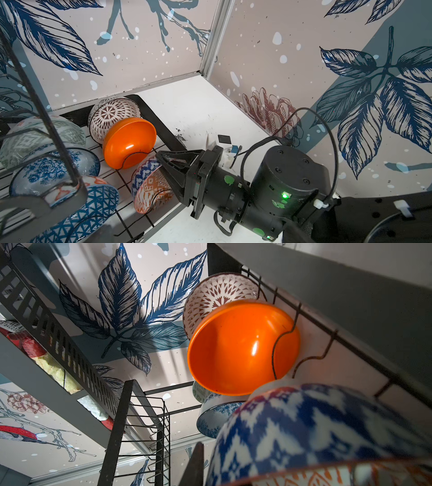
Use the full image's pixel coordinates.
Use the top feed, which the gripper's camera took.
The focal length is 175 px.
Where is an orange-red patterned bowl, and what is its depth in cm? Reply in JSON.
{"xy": [147, 195], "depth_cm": 29.2}
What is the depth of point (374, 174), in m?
0.49
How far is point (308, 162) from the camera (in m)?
0.19
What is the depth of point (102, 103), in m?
0.37
